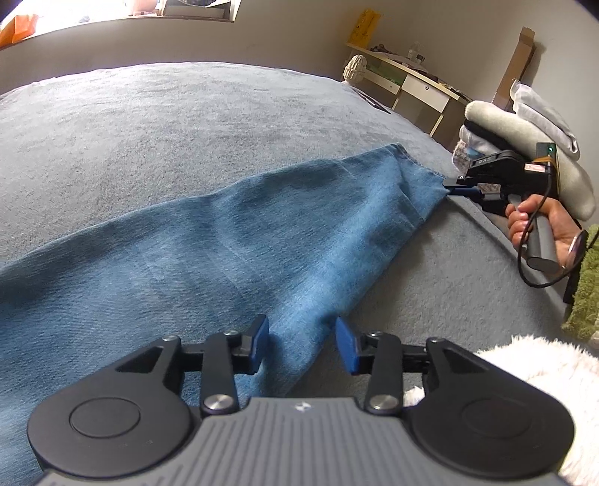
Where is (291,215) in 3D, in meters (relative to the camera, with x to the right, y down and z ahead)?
(-0.009, -0.036, 0.251)

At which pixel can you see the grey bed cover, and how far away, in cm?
(169, 123), 32.1 cm

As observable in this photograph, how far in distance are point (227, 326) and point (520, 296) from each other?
39.7cm

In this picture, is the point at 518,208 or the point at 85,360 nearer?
the point at 85,360

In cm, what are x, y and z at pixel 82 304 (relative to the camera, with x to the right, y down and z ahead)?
(-13.4, 3.0, 13.0)

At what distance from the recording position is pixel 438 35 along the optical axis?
1.266m

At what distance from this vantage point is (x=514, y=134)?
0.346 metres

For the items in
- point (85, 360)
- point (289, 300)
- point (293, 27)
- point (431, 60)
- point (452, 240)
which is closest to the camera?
point (85, 360)

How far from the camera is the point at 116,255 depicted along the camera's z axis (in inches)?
6.38

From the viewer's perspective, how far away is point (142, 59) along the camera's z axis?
94.4cm

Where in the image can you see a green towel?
(584, 292)

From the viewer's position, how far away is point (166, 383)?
0.067m

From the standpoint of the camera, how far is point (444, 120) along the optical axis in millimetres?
1176

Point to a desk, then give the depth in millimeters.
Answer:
(408, 82), 1200 millimeters

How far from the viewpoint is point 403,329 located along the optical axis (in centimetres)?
21.0

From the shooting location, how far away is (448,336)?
220 millimetres

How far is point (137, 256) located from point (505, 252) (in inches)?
19.84

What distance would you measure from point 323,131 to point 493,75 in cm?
160.2

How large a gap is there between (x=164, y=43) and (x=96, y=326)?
1466 mm

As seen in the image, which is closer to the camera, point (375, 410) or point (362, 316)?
point (375, 410)
